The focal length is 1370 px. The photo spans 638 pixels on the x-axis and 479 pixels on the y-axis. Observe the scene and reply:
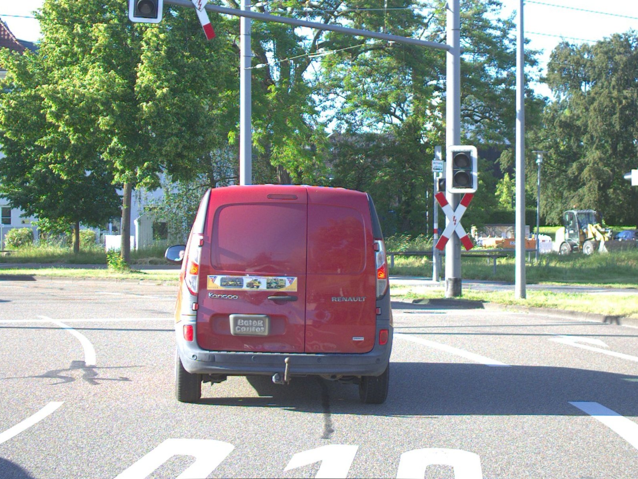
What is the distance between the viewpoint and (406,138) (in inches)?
2339

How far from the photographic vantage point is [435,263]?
4343 centimetres

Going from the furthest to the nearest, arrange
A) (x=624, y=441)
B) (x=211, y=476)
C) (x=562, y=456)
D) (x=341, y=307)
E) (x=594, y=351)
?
(x=594, y=351) > (x=341, y=307) > (x=624, y=441) > (x=562, y=456) > (x=211, y=476)

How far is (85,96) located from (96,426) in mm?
30797

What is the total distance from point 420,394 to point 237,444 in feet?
10.6

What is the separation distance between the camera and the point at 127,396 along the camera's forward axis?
454 inches

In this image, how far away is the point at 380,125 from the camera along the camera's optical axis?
55.2 metres

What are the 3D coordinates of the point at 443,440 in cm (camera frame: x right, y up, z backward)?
(87, -140, -961)

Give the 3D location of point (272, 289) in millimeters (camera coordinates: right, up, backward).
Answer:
(-349, -373, -10262)

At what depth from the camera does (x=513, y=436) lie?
9.75 metres

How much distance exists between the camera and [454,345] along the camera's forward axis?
1739 cm

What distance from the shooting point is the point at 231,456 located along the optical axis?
876 cm

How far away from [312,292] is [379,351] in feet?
2.22

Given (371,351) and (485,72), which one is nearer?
(371,351)

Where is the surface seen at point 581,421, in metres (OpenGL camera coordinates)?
(2.02, -1.39, -10.53)

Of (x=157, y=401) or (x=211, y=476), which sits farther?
(x=157, y=401)

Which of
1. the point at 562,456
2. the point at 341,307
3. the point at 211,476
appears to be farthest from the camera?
the point at 341,307

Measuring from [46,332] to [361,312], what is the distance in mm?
8842

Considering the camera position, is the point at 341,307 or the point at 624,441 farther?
the point at 341,307

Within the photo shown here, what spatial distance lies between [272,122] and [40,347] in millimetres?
28197

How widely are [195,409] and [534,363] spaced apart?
5.53 meters

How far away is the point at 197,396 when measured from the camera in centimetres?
1049

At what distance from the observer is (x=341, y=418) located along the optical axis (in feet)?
33.9
